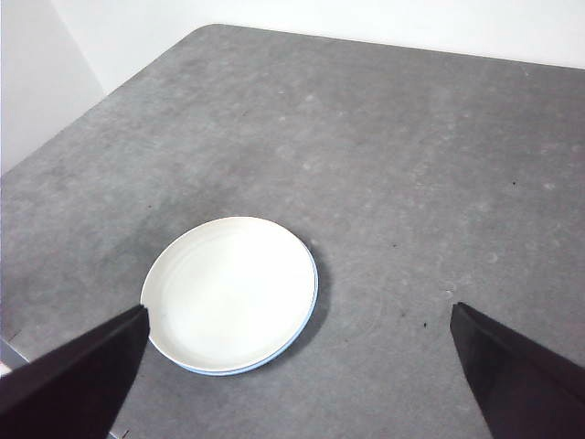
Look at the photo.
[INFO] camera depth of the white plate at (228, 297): 49.7 cm
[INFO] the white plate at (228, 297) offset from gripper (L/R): left: 8.6 cm
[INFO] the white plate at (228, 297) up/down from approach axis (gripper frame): down: 19.8 cm
